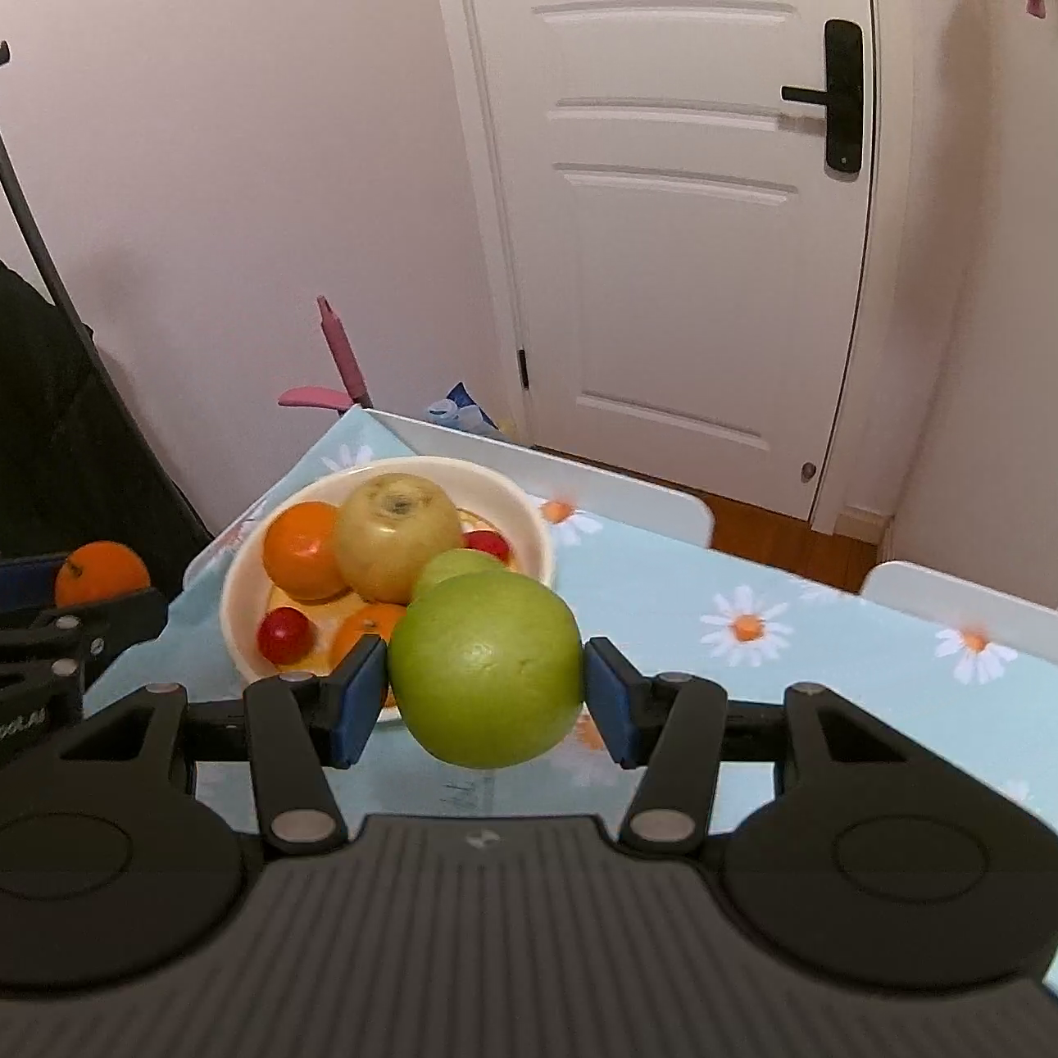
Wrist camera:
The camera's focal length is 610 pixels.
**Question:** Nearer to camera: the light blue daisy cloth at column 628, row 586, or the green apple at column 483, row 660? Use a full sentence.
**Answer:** Of the light blue daisy cloth at column 628, row 586 and the green apple at column 483, row 660, the one in front from the camera's view is the green apple.

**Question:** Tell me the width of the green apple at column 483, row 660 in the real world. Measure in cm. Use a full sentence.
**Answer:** The span of the green apple at column 483, row 660 from edge to edge is 4.2 cm.

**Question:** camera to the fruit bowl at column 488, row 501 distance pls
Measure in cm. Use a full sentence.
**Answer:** Looking through the camera, the fruit bowl at column 488, row 501 is about 39.3 cm away.

